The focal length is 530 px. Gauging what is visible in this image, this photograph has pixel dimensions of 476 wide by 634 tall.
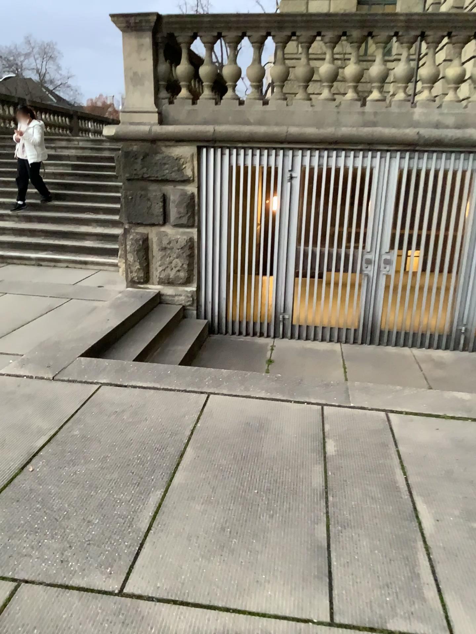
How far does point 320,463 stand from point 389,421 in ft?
2.25

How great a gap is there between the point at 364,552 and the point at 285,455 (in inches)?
29.8

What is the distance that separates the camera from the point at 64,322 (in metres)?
4.80

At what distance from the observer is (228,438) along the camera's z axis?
2.95m

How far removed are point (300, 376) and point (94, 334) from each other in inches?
73.1

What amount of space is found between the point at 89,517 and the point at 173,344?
2679 mm

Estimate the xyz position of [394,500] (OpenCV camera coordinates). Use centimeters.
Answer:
(73, 88, 244)

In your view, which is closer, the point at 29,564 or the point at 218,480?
the point at 29,564

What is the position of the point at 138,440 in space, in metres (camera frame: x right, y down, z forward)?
(-0.54, 0.71, 2.87)

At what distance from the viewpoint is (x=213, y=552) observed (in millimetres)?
2076

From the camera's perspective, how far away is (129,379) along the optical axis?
144 inches

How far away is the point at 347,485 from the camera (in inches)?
100

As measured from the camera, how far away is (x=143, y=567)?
198 cm

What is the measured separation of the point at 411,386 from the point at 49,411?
7.98 ft

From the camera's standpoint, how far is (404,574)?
2.00m

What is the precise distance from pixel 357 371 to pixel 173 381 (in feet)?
4.64

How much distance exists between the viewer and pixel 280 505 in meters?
2.38

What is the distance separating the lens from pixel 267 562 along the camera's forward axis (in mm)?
2037

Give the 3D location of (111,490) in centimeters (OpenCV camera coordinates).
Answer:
(-58, 83, 243)

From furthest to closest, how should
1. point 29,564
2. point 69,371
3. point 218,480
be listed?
point 69,371, point 218,480, point 29,564

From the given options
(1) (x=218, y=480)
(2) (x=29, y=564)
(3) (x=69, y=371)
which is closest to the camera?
(2) (x=29, y=564)
